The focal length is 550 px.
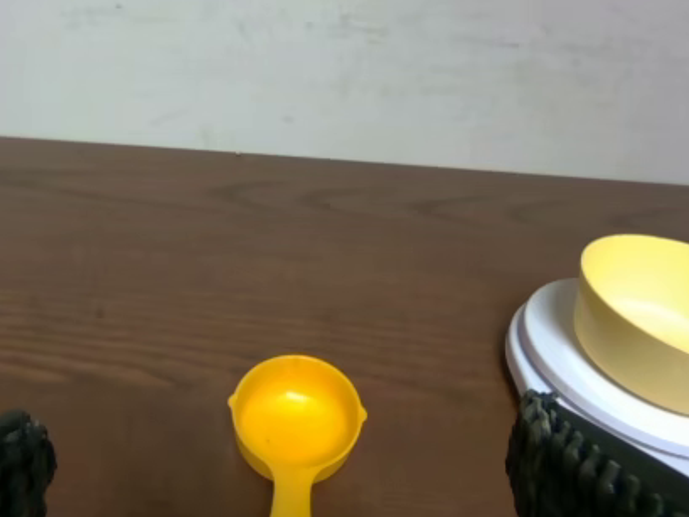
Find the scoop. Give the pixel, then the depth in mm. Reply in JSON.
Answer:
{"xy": [299, 416], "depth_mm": 290}

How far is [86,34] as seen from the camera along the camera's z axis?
510 mm

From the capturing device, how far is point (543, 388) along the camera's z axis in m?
0.320

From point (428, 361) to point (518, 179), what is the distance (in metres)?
0.342

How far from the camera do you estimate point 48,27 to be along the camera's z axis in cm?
50.2

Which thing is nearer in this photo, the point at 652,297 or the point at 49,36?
the point at 652,297

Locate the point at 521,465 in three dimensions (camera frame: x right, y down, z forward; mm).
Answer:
(30, 35, 98)

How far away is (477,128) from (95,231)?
1.354 feet

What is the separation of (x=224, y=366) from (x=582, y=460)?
0.881ft

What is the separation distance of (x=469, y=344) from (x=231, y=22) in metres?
0.376

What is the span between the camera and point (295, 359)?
28.8 cm

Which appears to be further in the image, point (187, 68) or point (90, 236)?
point (187, 68)

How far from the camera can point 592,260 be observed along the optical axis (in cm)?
33.2

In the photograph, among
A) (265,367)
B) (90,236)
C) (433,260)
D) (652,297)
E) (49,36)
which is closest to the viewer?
(265,367)

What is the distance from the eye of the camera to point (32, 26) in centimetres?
49.9

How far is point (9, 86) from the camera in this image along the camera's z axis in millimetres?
527

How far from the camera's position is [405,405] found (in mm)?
323

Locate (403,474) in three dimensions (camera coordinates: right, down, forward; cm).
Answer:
(2.9, 10.9, 28.3)
